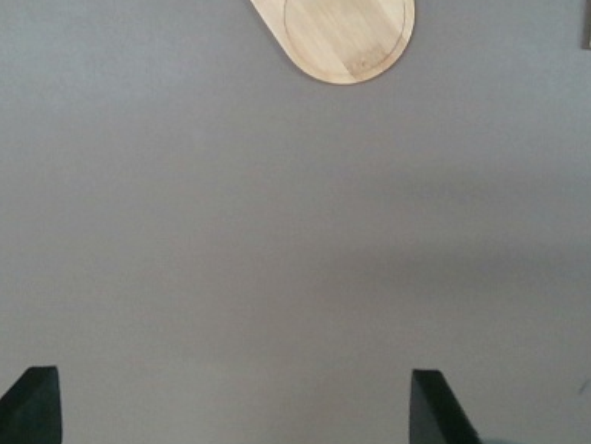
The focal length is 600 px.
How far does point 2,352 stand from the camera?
2.116 feet

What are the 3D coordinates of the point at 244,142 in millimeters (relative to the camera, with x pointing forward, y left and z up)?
(607, 52, 83)

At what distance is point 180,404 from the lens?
66.1 centimetres

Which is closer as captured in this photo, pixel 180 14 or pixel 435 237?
pixel 180 14

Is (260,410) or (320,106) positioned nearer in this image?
(320,106)

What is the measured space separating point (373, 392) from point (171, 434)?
227mm

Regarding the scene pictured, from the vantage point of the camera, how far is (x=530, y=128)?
612 millimetres

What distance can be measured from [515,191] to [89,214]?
444 millimetres

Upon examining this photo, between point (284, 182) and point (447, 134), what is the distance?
174 mm

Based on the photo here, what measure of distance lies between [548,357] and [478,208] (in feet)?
0.600

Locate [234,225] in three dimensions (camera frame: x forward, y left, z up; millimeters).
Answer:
(624, 65, -2)

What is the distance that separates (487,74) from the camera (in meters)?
0.601

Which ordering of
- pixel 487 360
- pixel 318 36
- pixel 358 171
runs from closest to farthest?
pixel 318 36
pixel 358 171
pixel 487 360

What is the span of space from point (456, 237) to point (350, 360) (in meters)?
0.173

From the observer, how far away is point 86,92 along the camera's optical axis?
593 millimetres

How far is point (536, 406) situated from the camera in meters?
0.671

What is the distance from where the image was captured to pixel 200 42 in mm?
587

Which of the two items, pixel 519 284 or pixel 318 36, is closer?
pixel 318 36

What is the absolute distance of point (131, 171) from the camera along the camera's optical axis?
2.002 ft

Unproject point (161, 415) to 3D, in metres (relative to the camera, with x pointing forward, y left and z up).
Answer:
(0.663, 0.147, -0.212)

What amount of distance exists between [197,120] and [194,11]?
0.359 feet

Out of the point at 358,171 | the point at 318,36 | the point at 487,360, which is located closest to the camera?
the point at 318,36

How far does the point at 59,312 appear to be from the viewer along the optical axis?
63.8 centimetres
